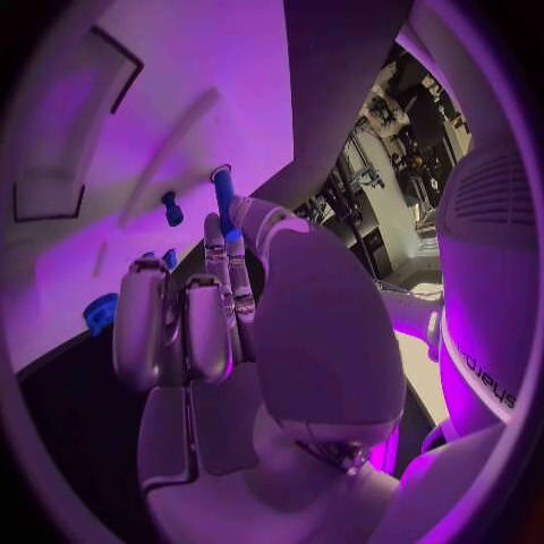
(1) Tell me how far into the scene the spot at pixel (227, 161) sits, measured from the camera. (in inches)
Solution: 4.9 in
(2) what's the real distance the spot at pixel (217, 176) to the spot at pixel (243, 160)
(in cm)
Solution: 3.7 cm
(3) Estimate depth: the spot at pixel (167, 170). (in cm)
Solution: 8.4 cm
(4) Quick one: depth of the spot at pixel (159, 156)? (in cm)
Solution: 7.2 cm
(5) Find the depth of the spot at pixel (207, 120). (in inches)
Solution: 3.0 in
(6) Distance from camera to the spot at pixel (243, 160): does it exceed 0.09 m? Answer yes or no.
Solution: Yes
